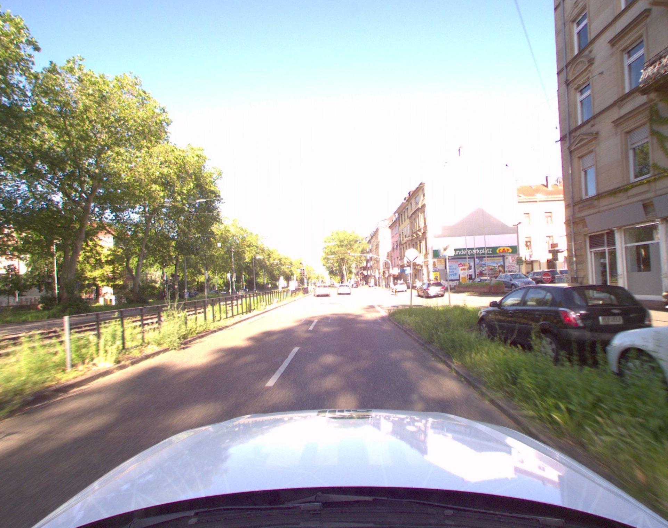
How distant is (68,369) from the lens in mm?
5577

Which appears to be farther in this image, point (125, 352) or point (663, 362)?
point (125, 352)

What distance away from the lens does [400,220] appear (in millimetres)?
61819

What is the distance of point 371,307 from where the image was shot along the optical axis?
19176 millimetres

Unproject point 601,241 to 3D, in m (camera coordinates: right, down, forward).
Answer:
(12.47, -0.99, 15.58)

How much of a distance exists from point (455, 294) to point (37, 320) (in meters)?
32.0

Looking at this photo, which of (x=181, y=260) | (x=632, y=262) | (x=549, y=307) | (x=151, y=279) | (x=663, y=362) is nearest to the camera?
(x=663, y=362)

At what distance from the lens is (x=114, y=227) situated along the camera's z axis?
39212 millimetres

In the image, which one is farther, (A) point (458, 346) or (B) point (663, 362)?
(A) point (458, 346)

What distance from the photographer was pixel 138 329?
901 cm

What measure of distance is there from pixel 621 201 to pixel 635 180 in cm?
88

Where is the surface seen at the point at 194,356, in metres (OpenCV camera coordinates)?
(-2.96, 1.95, 7.11)

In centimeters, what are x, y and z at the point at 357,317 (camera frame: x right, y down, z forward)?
(102, 229, 1431)

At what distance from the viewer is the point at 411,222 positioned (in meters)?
53.3

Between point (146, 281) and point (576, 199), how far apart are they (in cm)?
8309

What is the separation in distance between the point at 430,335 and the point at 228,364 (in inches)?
175

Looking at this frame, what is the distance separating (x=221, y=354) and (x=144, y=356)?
151 cm

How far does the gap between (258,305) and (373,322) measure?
25.2 ft

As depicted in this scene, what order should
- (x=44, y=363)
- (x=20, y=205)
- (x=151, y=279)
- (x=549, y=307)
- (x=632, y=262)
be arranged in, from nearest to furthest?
(x=44, y=363) → (x=549, y=307) → (x=632, y=262) → (x=20, y=205) → (x=151, y=279)

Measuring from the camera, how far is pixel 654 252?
12.9 metres

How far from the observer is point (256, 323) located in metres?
12.8

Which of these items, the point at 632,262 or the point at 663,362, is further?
the point at 632,262

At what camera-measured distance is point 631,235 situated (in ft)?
46.7
